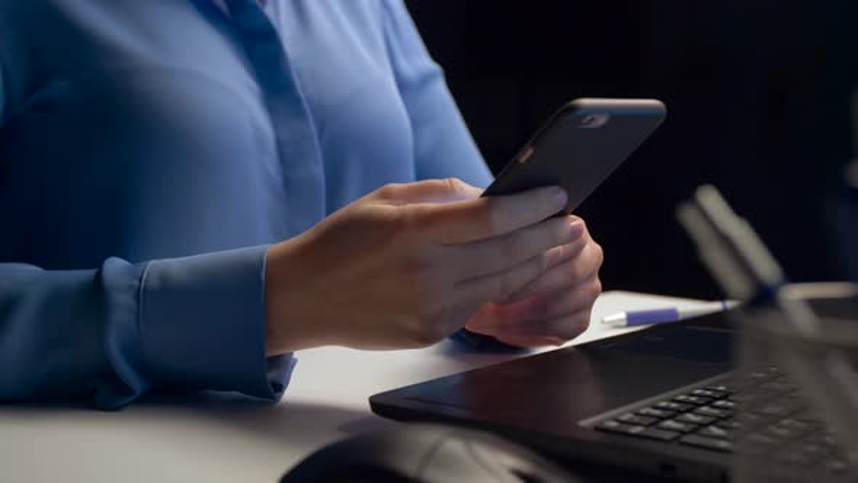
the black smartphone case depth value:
728 millimetres
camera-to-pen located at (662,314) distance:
971 millimetres
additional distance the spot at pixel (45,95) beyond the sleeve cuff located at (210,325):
144 millimetres
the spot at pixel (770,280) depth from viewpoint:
425 millimetres
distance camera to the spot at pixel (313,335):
733 millimetres
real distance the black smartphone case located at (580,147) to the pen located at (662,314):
274 millimetres
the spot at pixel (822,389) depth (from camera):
418 millimetres
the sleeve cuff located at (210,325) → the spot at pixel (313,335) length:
53 millimetres
